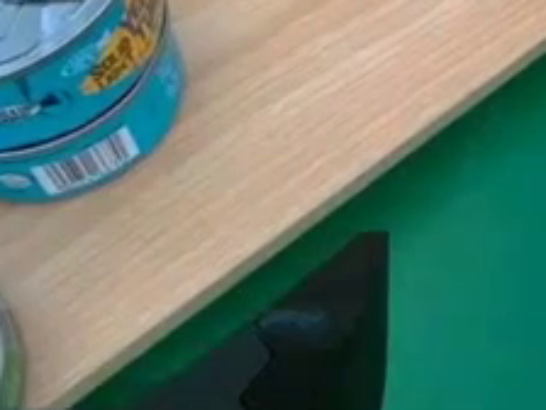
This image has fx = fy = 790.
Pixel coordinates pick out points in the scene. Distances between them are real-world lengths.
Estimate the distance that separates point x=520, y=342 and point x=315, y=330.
20.8 cm

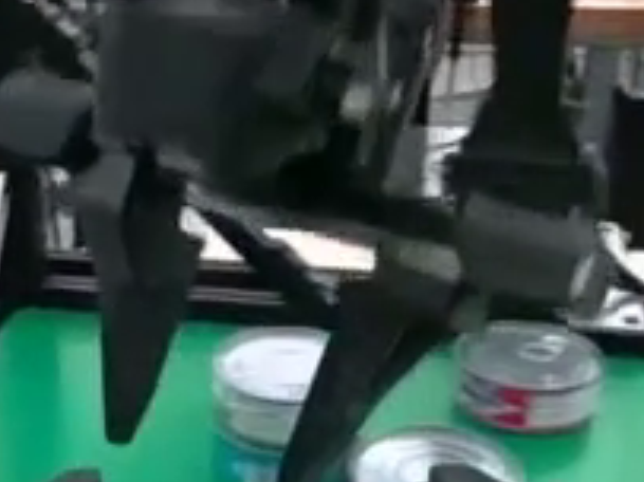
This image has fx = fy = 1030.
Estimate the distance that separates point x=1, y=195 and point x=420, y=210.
52.9 cm

